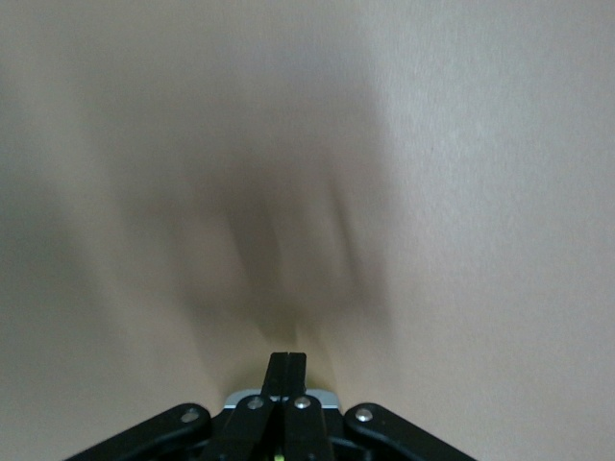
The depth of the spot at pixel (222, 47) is 13.3 centimeters.
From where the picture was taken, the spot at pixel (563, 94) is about 12.7 centimeters away.
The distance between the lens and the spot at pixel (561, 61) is 12.4 centimeters.
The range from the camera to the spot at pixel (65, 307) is 17.1 centimeters.
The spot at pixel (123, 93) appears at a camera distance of 14.1 centimeters.
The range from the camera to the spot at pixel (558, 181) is 13.5 centimeters.
